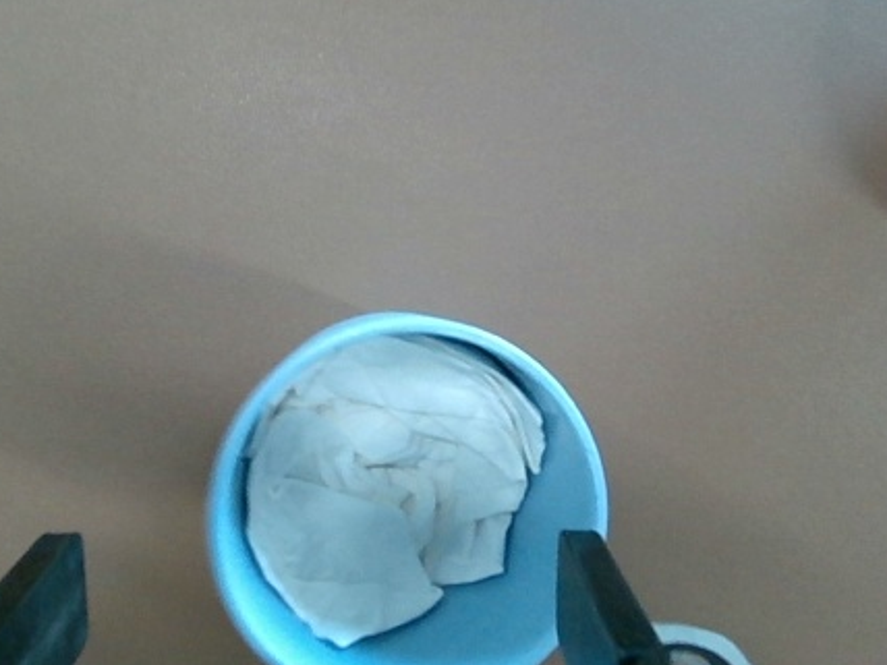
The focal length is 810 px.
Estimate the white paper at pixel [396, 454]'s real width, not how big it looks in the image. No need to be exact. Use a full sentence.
To fit around the white paper at pixel [396, 454], the fingers should spread 75 mm.
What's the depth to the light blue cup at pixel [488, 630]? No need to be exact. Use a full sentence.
Judging by eye, the light blue cup at pixel [488, 630] is 180 mm from the camera.
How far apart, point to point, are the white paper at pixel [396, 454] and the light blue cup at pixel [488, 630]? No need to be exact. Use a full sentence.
As the crow flies, the white paper at pixel [396, 454] to the light blue cup at pixel [488, 630] is 44 mm.
